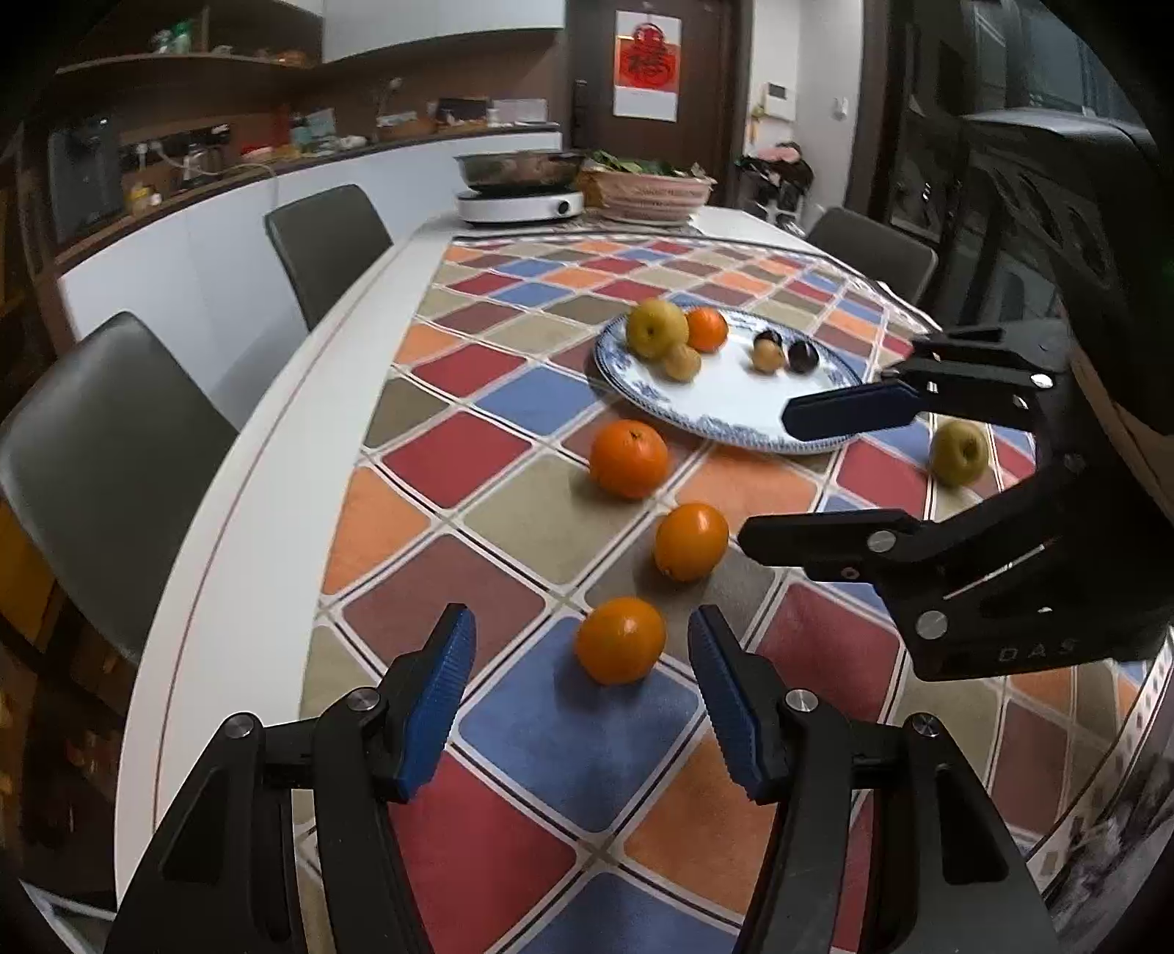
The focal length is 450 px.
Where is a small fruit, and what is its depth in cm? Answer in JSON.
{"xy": [621, 637], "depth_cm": 14.9}
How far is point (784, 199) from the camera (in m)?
1.689
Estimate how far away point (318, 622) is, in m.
0.174
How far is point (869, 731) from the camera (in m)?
0.068
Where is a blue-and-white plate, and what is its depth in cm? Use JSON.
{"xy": [735, 405], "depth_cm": 29.3}
